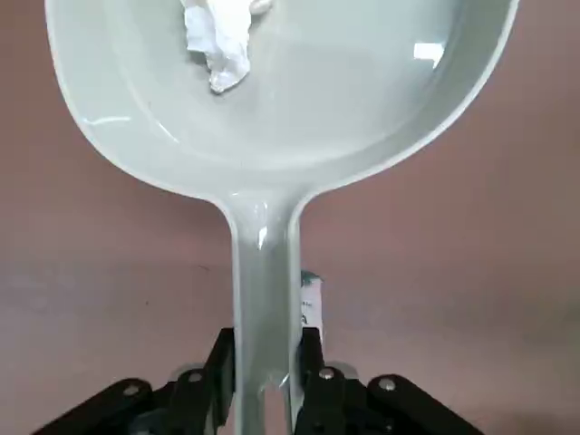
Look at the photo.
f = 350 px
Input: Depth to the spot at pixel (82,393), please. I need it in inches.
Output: 22.1 inches
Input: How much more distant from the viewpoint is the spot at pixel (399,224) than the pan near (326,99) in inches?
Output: 9.7 inches
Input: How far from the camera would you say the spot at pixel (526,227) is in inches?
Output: 17.6 inches
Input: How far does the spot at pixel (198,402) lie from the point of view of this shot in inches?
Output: 3.8 inches
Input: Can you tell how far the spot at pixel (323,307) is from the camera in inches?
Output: 19.7 inches
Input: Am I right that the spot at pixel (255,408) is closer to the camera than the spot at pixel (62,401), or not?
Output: Yes
